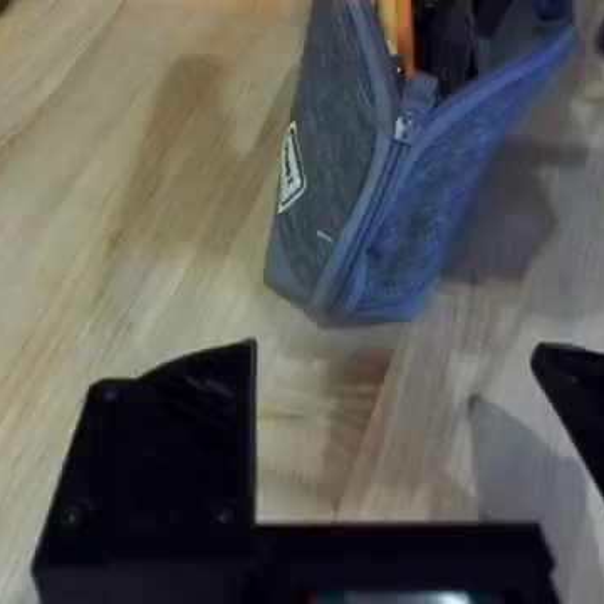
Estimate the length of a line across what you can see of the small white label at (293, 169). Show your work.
Physical size ≈ 3.1 cm
Endpoints: (291, 204), (297, 134)
Apparent size = √((297 − 291)² + (204 − 134)²) = 70 px
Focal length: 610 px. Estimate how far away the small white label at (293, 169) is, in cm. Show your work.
Depth = focal length × physical size / apparent size = 610 × 3.1 / 70 = 27.0 cm
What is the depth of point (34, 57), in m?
0.362
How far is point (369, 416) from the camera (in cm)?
26.5
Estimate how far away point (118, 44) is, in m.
0.367
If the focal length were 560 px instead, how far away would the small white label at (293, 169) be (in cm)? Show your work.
Depth = focal length × physical size / apparent size = 560 × 3.1 / 70 = 24.8 cm
